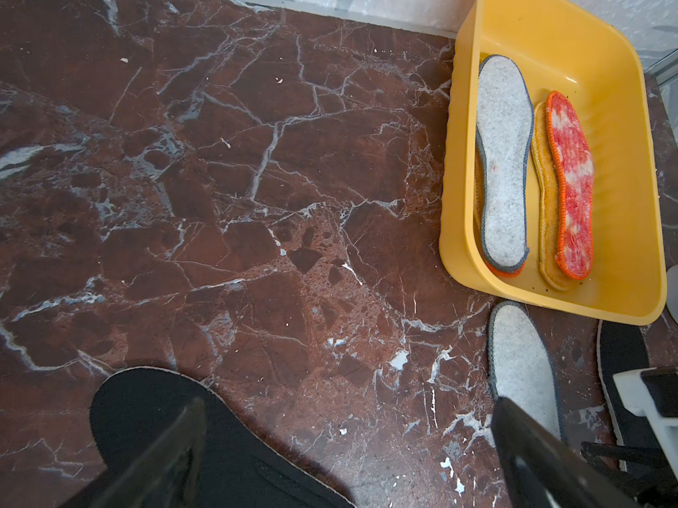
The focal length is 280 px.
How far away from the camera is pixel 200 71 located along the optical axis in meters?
0.283

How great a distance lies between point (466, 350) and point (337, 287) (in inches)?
5.97

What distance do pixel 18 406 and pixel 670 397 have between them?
1.532 feet

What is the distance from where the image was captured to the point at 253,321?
25.2cm

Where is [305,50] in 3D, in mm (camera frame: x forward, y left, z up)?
(316, 36, 211)

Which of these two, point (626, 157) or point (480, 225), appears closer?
point (480, 225)

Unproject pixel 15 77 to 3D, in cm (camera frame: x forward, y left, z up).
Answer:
(24.5, 26.5, 13.6)

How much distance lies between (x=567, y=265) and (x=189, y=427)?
0.387m

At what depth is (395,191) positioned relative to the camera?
1.018ft

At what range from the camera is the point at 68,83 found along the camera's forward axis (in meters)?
0.253

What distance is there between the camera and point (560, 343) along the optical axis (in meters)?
0.325

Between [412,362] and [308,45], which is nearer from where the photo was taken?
[412,362]

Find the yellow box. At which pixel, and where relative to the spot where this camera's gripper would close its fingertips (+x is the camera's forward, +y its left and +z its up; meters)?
(560, 45), offset (0.270, -0.291, 0.310)

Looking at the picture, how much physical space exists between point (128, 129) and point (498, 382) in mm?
423

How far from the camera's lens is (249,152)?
0.917 feet

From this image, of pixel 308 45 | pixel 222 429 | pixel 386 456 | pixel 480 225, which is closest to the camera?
pixel 222 429

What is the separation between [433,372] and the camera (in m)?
0.282

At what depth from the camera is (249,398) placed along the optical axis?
0.791ft
